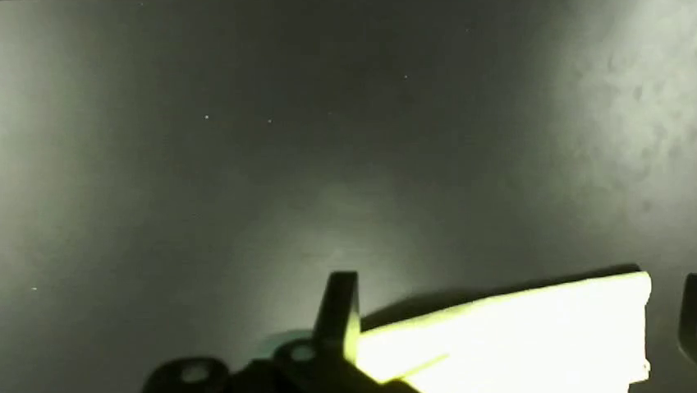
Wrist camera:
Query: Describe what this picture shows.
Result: A dark, smooth surface with soft light reflections is seen from above, with dark gripper parts and a bright pale-yellow item that looks like folded cloth near the bottom.
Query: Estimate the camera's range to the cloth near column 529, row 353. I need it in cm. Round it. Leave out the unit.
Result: 54
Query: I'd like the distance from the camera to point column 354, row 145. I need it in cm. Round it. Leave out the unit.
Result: 47
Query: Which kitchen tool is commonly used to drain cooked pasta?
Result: A colander
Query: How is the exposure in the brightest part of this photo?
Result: The brightest part is overexposed, so its surface detail is washed out.
